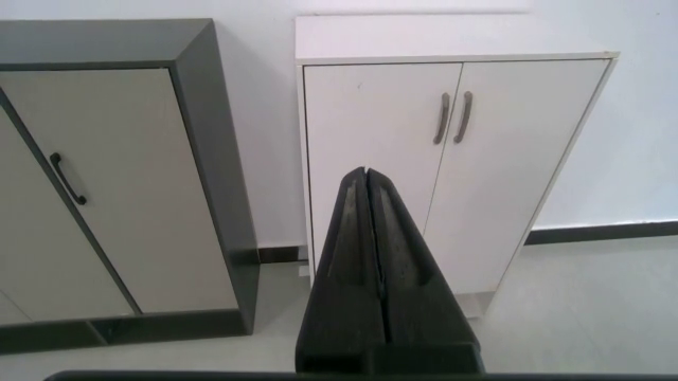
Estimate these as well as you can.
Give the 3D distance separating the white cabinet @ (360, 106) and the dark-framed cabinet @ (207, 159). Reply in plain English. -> The segment joining the white cabinet @ (360, 106) and the dark-framed cabinet @ (207, 159) has a length of 290 mm.
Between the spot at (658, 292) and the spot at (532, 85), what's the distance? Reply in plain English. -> The straight-line distance between the spot at (658, 292) and the spot at (532, 85) is 984 mm.
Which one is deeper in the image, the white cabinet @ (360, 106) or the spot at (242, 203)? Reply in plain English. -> Of the two, the spot at (242, 203) and the white cabinet @ (360, 106), the farther is the spot at (242, 203).
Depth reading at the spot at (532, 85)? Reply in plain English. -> The depth at the spot at (532, 85) is 564 mm.
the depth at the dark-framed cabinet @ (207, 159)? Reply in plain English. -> The distance between the lens and the dark-framed cabinet @ (207, 159) is 634 mm.
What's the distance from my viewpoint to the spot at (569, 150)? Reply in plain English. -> The camera is separated from the spot at (569, 150) by 643 mm.
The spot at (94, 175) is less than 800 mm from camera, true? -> yes
